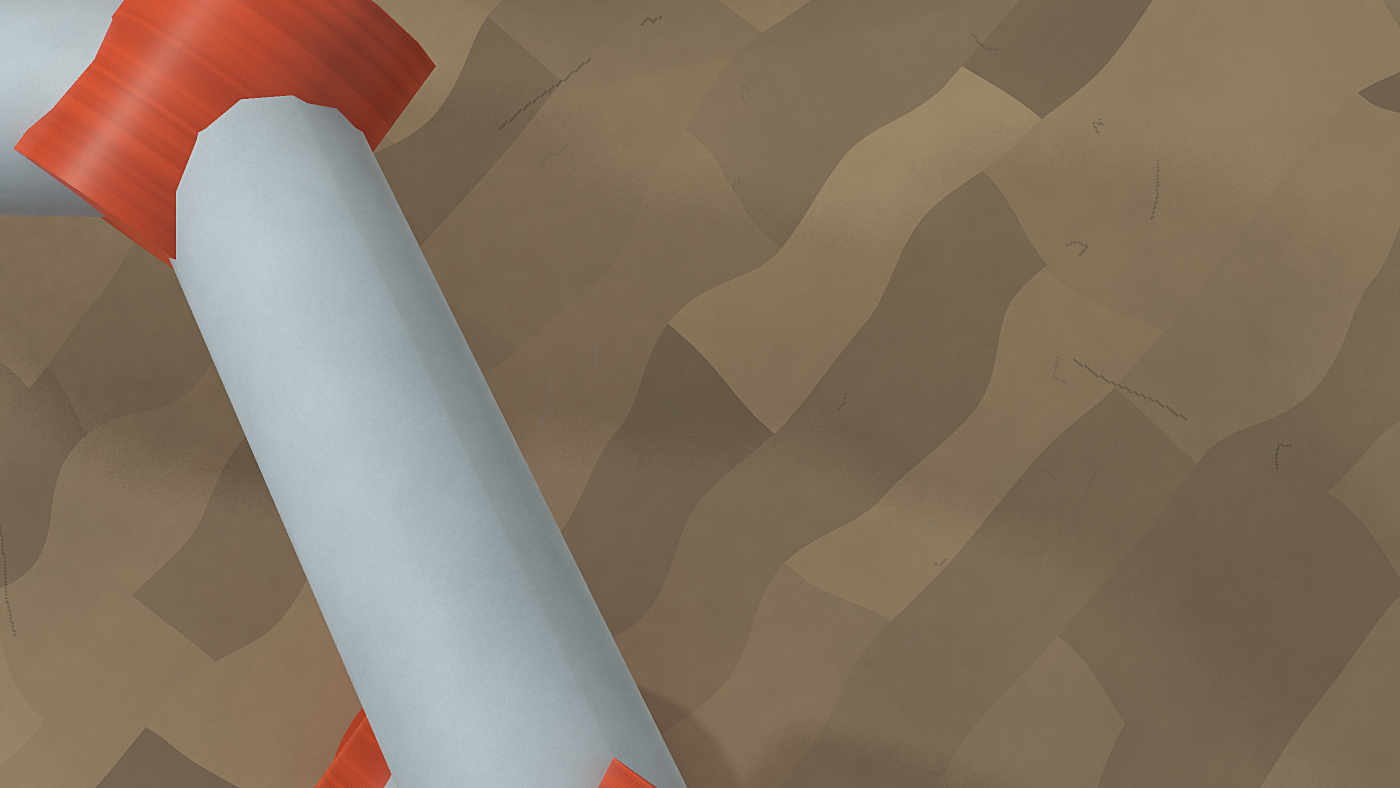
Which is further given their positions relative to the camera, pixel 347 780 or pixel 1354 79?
pixel 1354 79

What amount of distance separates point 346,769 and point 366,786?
1.3 centimetres

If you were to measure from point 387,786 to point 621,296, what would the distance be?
22.2 centimetres

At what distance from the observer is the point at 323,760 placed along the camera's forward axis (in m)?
0.93

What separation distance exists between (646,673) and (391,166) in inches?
7.33

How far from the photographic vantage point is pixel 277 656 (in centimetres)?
92.9

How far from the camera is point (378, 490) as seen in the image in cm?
64.8

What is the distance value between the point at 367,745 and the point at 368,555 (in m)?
0.16

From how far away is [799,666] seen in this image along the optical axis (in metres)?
0.93

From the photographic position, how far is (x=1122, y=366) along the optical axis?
0.94 metres

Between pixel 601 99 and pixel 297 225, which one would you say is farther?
pixel 601 99

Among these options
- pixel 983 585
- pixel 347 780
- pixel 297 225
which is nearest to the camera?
pixel 297 225

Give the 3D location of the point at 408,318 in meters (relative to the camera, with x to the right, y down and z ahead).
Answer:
(-0.068, -0.018, 0.679)

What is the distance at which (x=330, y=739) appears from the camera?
36.44 inches

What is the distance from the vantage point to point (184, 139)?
709 mm

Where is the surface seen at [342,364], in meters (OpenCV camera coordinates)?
(-0.082, -0.007, 0.667)

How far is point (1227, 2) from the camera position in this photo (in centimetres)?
95.5

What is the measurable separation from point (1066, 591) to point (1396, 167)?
0.581 feet

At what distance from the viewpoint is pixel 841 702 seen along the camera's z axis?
926 mm

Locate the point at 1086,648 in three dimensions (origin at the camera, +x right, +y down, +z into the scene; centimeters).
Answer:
(12.4, 8.2, 92.7)

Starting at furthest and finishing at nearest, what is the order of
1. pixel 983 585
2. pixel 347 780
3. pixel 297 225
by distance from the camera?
pixel 983 585 > pixel 347 780 > pixel 297 225

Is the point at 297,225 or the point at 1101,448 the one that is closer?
the point at 297,225

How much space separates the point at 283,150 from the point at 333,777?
0.623ft
